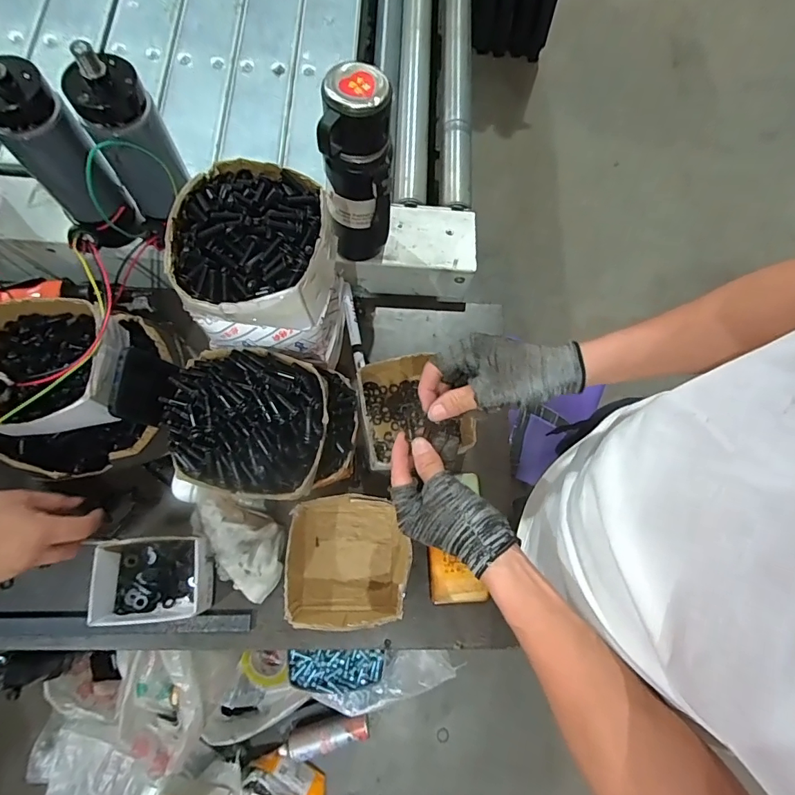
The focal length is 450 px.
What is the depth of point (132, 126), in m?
0.466
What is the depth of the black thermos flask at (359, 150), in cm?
52.4
